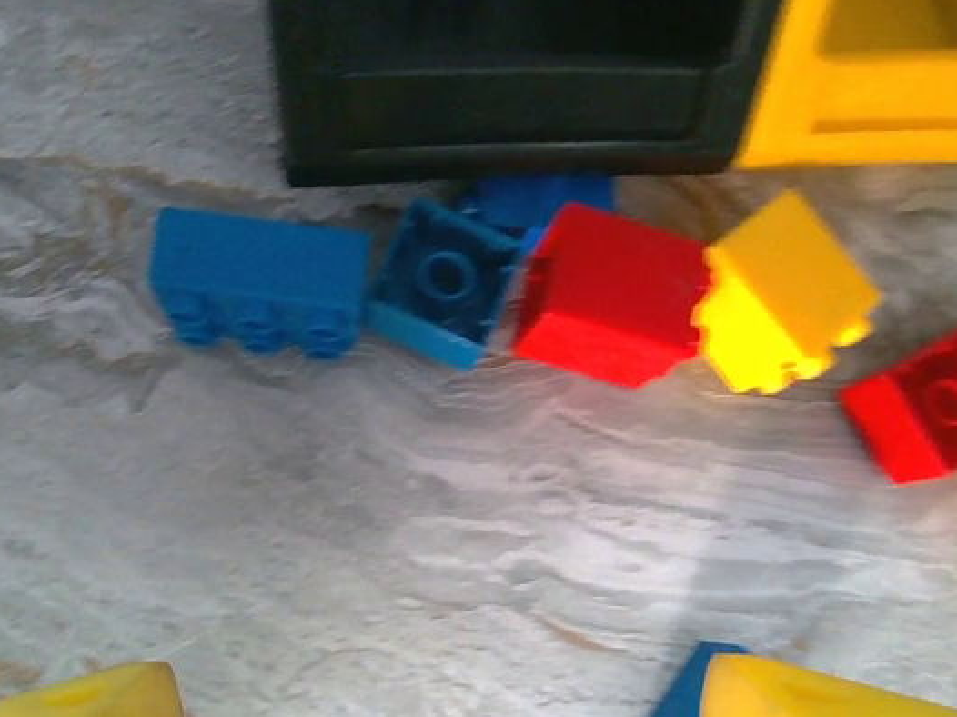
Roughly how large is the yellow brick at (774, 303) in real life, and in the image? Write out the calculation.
Real size ≈ 4.3 cm
Endpoints: (722, 236), (825, 368)
Apparent size = √((825 - 722)² + (368 - 236)²) = 167 px
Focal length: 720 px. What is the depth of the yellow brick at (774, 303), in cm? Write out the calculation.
Distance from the camera = focal length · real size / apparent size = 720 · 4.3 / 167 = 18.5 cm
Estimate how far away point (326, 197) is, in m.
0.202
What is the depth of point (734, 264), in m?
0.181
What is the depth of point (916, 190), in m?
0.235
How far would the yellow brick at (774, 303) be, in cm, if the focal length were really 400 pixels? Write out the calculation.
Distance from the camera = focal length · real size / apparent size = 400 · 4.3 / 167 = 10.3 cm
